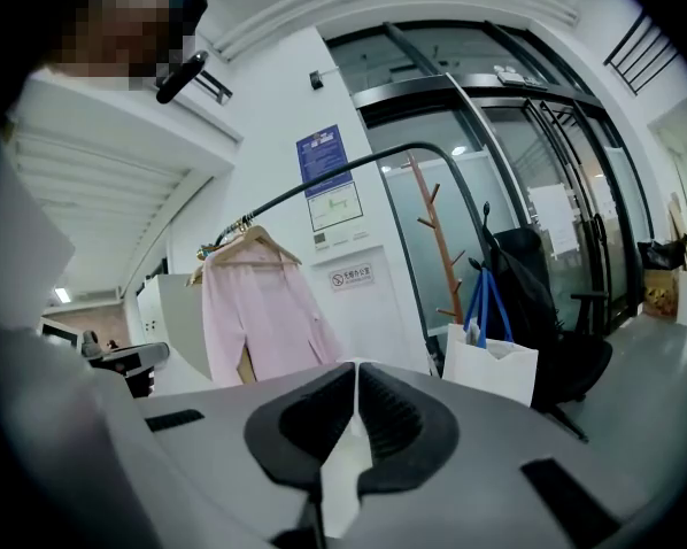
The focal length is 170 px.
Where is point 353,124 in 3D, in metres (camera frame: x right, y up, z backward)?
(0.045, 0.933, -0.886)

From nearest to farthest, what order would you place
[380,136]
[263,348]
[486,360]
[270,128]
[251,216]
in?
[486,360] → [263,348] → [251,216] → [270,128] → [380,136]

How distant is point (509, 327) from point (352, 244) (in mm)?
754

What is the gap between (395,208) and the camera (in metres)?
1.18

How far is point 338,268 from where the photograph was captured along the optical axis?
973 mm

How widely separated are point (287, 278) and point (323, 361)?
0.40 meters

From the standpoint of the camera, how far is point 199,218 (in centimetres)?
138.9

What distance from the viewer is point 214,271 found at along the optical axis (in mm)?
434

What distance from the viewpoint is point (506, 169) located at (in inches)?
32.82

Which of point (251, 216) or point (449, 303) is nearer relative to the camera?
point (251, 216)

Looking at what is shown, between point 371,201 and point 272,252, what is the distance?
21.78 inches

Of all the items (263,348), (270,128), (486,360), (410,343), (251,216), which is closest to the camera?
(486,360)

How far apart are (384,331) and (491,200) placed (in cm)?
121.1

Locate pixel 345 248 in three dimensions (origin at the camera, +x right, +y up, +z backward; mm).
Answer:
(9, 137, -917)

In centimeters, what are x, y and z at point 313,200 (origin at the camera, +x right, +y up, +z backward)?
(-18.1, 43.2, -97.0)

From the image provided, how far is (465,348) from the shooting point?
380mm

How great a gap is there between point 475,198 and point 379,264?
0.92m

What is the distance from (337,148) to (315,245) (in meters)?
0.60

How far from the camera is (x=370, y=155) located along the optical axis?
475 mm

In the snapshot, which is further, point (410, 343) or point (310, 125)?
point (310, 125)

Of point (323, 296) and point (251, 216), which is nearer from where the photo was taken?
point (251, 216)

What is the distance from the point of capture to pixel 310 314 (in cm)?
76.7

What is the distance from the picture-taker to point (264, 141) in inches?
43.88
